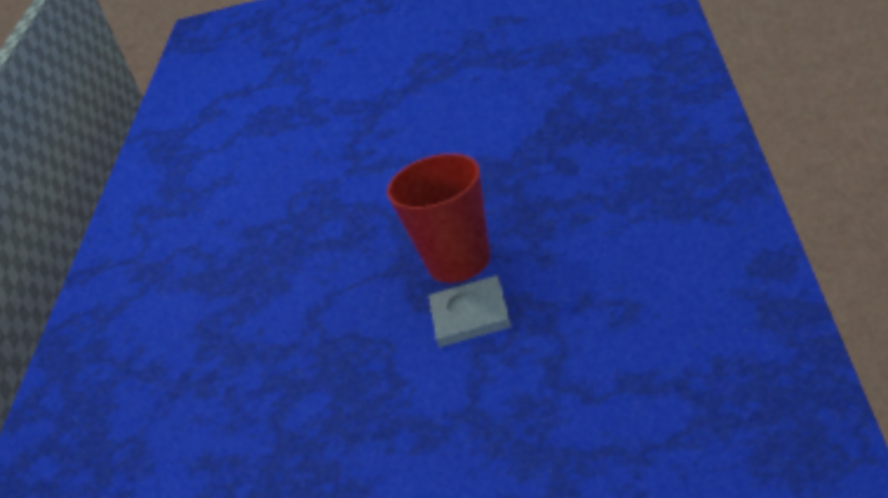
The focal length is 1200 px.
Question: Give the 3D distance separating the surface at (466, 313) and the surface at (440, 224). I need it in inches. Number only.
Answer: 3.0

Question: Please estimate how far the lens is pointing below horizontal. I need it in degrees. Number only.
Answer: 34

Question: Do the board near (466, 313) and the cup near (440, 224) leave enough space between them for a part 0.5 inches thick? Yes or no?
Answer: yes

